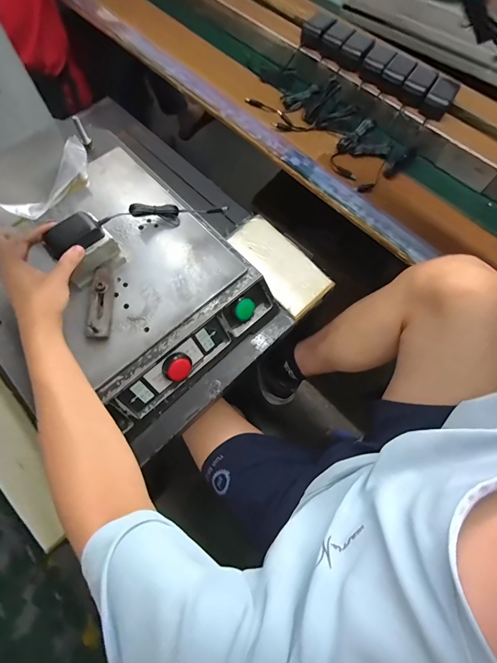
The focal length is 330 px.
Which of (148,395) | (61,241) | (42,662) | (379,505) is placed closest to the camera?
(379,505)

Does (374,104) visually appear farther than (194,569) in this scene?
Yes

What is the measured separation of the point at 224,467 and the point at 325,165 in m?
0.567

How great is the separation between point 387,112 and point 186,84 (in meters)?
0.392

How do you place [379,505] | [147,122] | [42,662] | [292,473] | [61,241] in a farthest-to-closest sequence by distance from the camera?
[147,122], [42,662], [292,473], [61,241], [379,505]

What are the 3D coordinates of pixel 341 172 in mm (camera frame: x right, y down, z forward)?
(166, -283, 584)

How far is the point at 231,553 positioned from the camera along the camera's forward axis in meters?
0.936

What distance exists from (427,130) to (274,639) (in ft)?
2.347

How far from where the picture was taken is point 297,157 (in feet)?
1.927

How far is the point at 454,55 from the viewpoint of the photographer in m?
0.608

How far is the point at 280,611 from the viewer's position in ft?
0.686

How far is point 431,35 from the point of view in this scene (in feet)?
2.015

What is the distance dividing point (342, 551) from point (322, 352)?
391 mm

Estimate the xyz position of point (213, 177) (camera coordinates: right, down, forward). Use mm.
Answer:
(-175, -765, 1630)

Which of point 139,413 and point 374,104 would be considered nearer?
point 139,413

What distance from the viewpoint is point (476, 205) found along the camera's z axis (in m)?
0.580

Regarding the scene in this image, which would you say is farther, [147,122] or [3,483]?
[147,122]

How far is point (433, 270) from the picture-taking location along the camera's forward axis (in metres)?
0.442

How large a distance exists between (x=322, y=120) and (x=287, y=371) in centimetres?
49.9

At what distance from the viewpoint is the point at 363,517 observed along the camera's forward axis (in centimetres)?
28.4

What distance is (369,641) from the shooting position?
0.164 metres

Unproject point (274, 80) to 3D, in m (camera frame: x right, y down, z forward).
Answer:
(0.053, -0.512, 0.667)

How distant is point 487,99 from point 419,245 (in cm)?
31.5
